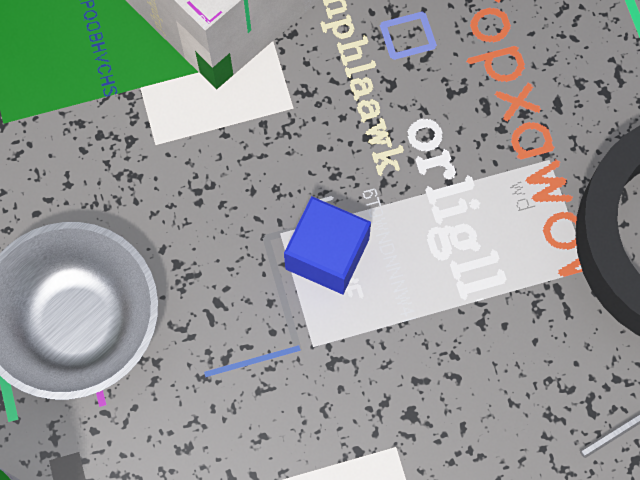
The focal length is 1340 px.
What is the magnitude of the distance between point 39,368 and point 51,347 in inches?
0.46

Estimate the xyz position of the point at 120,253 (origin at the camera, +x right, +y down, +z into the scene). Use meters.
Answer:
(-0.087, 0.006, 0.582)

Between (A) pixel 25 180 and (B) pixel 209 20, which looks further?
(A) pixel 25 180

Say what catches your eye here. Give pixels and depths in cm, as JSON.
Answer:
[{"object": "bowl", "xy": [73, 310], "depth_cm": 59.0}]

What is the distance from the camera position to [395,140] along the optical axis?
618mm

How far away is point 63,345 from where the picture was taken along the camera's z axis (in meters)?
0.585

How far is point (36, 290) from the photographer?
1.941 feet

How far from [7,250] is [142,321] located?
0.066 metres

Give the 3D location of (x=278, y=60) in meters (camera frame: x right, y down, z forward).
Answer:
(-0.020, -0.085, 0.630)

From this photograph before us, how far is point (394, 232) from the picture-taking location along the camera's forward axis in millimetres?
605

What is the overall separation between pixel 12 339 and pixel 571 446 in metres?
0.246

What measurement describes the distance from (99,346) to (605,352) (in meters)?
0.222

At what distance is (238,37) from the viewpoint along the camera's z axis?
59.8 centimetres

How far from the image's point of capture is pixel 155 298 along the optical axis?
22.42 inches

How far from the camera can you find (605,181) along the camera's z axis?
1.922 ft

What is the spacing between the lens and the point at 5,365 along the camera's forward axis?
56.5 cm

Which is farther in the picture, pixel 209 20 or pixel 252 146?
pixel 252 146
